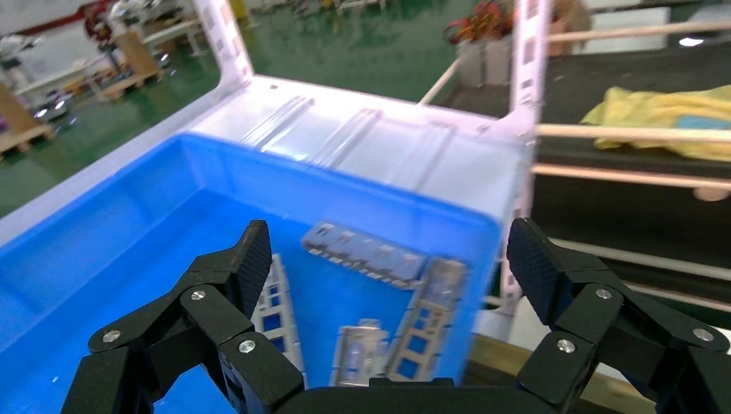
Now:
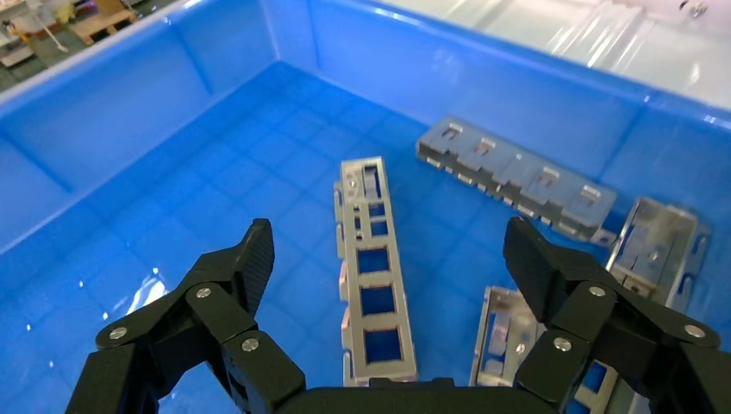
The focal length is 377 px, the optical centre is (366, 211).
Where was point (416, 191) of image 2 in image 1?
[304, 272]
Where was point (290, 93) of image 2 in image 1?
[213, 212]
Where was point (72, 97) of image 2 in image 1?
[47, 238]
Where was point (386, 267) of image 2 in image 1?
[280, 325]
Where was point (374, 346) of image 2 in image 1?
hidden
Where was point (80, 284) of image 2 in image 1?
[52, 379]
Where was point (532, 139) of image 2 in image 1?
[373, 229]
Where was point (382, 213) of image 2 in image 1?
[277, 291]
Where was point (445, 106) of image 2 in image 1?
[319, 213]
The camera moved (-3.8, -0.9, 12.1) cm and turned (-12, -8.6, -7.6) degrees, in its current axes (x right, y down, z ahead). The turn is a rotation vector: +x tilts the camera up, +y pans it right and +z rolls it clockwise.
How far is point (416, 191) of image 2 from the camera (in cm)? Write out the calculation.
In image 1: (304, 272)
Lens distortion: small
Without the rotation = (304, 272) rotated by (12, 8.6, 7.6) degrees = (359, 187)
Parallax in x = 359 - 416 = -57 px
Pixels from centre = 359 - 366 = -7 px
Depth = (focal length × move right - pixels from centre × move ahead) / parallax = (377 × (-3.8) - (-7) × 12.1) / (-57) = (-1432.6 - (-84.7)) / (-57) = -1347.9 / (-57) = 23.6 cm
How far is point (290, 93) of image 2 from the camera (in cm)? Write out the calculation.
In image 1: (213, 212)
Lens distortion: small
Without the rotation = (213, 212) rotated by (12, 8.6, 7.6) degrees = (279, 118)
Parallax in y = 118 - 93 = 25 px
Pixels from centre = 118 - 211 = -93 px
Depth = (focal length × move down - pixels from centre × move ahead) / parallax = (377 × (-0.9) - (-93) × 12.1) / 25 = (-339.3 - (-1125.3)) / 25 = 786 / 25 = 31.4 cm
